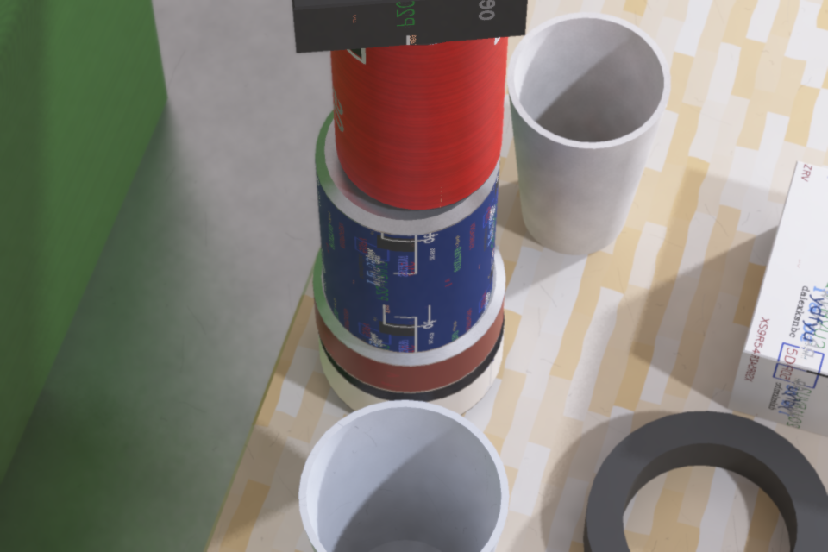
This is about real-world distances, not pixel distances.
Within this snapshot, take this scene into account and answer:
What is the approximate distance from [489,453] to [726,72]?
0.309m

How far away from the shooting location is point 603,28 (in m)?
1.062

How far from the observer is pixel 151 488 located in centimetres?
186.9

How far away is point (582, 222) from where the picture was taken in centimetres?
109.4

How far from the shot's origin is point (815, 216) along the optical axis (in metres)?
1.071

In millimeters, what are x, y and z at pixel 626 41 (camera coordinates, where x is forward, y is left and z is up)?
(1063, -95, 105)

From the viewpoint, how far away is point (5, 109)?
1.648 m

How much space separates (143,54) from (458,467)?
1.017 meters

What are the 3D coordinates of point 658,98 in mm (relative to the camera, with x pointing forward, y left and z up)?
(1052, -108, 79)

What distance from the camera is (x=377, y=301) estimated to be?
983 mm

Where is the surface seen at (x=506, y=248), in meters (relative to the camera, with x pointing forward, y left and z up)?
(1.130, -0.044, 0.013)

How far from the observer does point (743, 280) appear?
1121 mm

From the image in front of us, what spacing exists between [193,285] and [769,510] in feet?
3.156

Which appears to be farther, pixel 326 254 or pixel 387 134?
pixel 326 254

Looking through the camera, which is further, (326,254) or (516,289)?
(516,289)

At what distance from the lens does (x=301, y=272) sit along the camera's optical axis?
1964mm

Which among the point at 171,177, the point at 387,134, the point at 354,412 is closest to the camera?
the point at 387,134

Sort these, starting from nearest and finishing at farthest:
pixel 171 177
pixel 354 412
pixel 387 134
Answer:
pixel 387 134 → pixel 354 412 → pixel 171 177

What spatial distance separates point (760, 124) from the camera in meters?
1.164

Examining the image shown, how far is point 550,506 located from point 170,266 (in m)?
0.946

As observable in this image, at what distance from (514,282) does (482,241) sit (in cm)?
15.6

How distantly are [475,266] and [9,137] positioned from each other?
766mm
